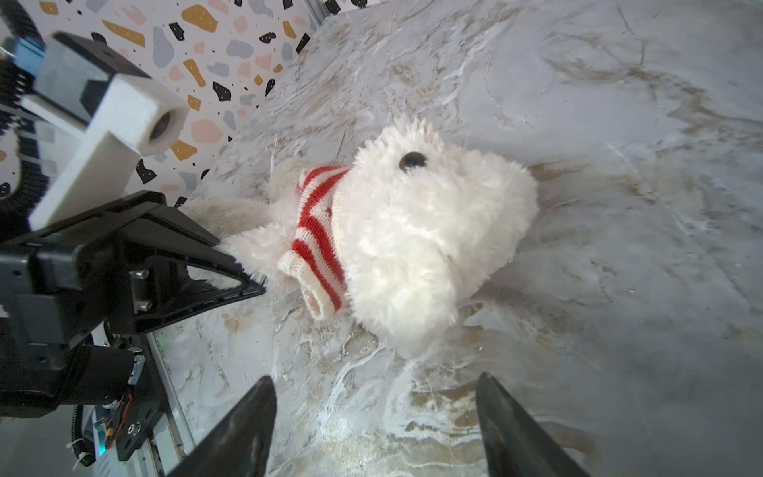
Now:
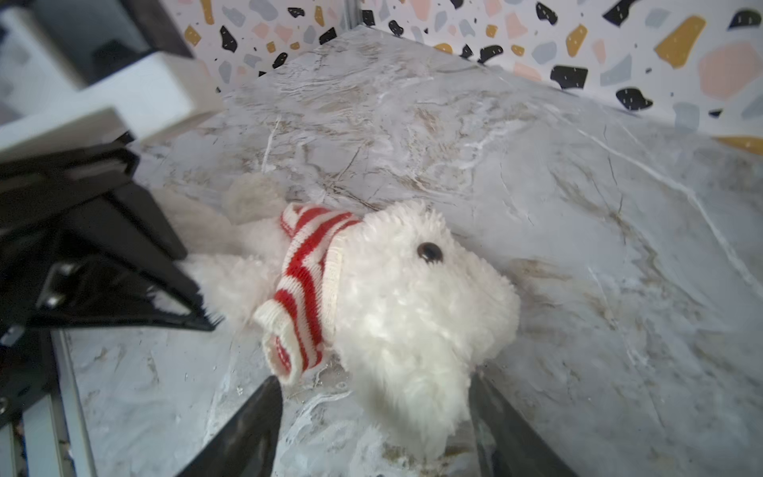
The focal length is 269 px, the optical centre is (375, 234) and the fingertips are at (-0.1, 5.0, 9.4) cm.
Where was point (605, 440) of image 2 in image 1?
[661, 331]
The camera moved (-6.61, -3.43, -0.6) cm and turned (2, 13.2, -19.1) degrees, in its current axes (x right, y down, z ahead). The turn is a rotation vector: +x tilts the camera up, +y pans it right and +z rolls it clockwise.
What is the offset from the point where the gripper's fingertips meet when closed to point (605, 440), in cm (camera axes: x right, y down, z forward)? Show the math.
In image 1: (661, 331)
Lens distortion: small
Without the rotation = (661, 331) rotated by (-2, -13.2, 19.1) degrees = (519, 390)
Parallax in x = 519 − 605 = -86 px
Pixels from centre = 519 − 375 = 144 px
Depth = (focal length × move right − pixels from centre × move ahead) / parallax = (269 × (-6.61) − 144 × (-0.6)) / (-86) = (-1778.09 − (-86.4)) / (-86) = -1691.69 / (-86) = 19.7 cm
Right of the camera ≈ 16.9 cm
Down from the camera ≈ 14.1 cm
Offset = (right, down, depth) − fingertips = (16.9, 14.1, 19.7) − (-0.1, 5.0, 9.4) = (17.0, 9.1, 10.3) cm
Would the fingertips close on that exact spot? no
